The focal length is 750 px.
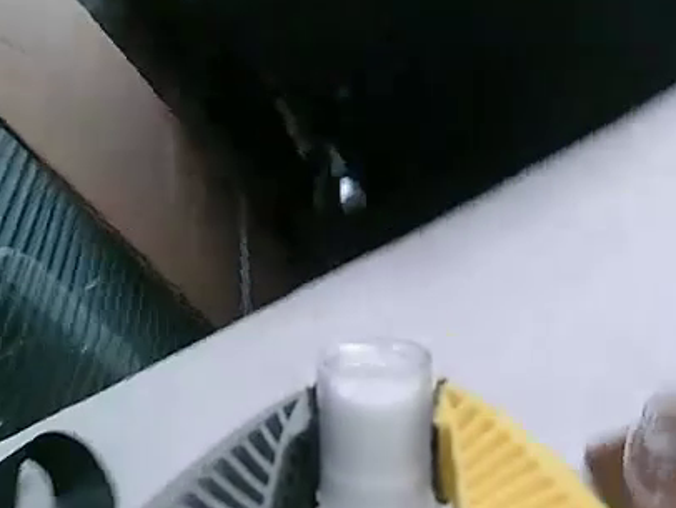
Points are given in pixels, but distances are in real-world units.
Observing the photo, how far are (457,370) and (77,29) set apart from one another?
98.5 centimetres

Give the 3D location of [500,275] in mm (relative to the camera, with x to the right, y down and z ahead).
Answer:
(104, 14, 474)

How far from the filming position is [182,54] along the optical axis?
1536mm

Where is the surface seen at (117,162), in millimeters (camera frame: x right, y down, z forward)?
(-329, -137, 1160)

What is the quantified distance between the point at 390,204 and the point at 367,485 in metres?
0.66

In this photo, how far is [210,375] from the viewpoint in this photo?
1.782 feet

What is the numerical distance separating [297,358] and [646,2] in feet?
1.38

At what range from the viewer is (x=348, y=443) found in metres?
0.12

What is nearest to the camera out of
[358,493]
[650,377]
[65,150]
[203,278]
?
[358,493]

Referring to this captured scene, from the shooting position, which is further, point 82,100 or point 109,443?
point 82,100

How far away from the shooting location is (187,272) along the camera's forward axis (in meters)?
1.23

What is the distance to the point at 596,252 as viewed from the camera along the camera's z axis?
0.45 metres

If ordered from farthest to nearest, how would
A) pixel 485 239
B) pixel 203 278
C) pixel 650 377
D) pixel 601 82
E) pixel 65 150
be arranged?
pixel 203 278, pixel 65 150, pixel 601 82, pixel 485 239, pixel 650 377

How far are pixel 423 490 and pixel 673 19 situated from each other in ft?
2.09

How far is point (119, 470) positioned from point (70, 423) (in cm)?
7.9

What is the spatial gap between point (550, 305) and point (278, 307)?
206 mm

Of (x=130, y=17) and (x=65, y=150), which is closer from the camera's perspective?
(x=65, y=150)

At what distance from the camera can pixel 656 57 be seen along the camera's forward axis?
656 millimetres

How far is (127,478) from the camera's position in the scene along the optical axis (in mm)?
515

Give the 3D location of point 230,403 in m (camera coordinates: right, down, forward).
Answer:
(-0.072, 0.102, 0.517)

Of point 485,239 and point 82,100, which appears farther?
point 82,100

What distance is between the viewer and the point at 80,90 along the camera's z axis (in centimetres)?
114.3

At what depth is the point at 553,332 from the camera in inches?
16.85
